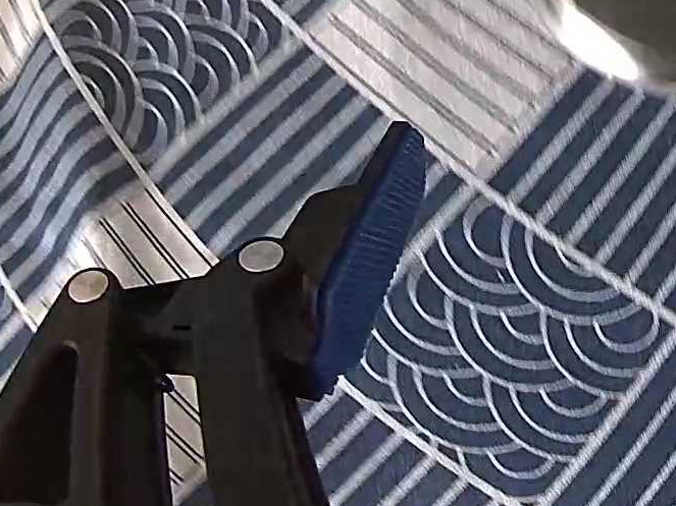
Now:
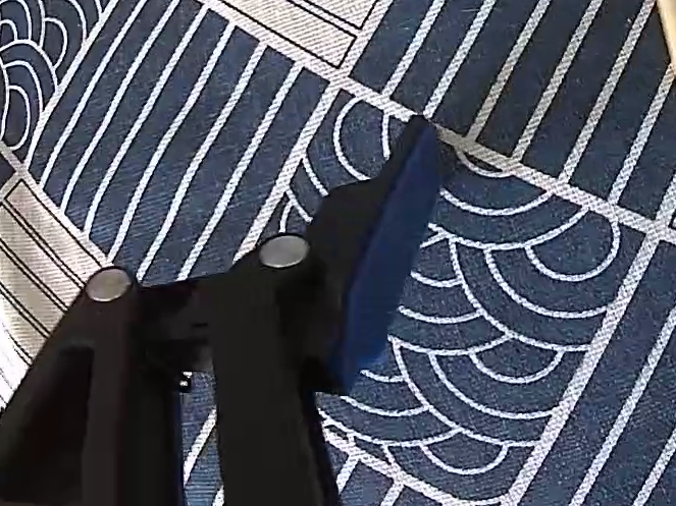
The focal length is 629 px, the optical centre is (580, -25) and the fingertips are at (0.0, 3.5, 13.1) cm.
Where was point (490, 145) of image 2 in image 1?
[582, 250]
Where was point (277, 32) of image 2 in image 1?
[428, 134]
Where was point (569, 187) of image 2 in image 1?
[631, 288]
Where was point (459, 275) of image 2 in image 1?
[544, 336]
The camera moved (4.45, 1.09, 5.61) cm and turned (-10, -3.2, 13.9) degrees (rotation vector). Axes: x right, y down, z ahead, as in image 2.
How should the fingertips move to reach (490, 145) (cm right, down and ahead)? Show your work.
In image 1: (582, 250)
Lens distortion: large, but it mostly cancels out here
With the camera's turn undone = (582, 250) rotated by (10, 3.2, -13.9) degrees = (666, 117)
Parallax in x = 666 - 490 = 176 px
Pixels from centre = 666 - 580 = 86 px
Depth = (focal length * move right - pixels from centre * move ahead) / parallax = (629 * 4.45 - 86 * 5.61) / 176 = (2799.05 - 482.46) / 176 = 2316.59 / 176 = 13.2 cm
Right of the camera ~ -2.0 cm
Down from the camera ~ 3.7 cm
Offset = (right, down, depth) - fingertips = (-2.0, 3.7, 13.2) - (0.0, 3.5, 13.1) = (-2.0, 0.2, 0.1) cm
If I closed now, would that point be between the fingertips? yes
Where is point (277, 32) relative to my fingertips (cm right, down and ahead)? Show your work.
In image 1: (428, 134)
Lens distortion: too large to triangulate
Depth by eye ~ 13.5 cm
Right of the camera ~ -7.1 cm
Down from the camera ~ 1.3 cm
Offset = (right, down, depth) - fingertips = (-7.1, 1.3, 13.5) - (0.0, 3.5, 13.1) = (-7.1, -2.2, 0.4) cm
If I closed now, would that point be between the fingertips? no
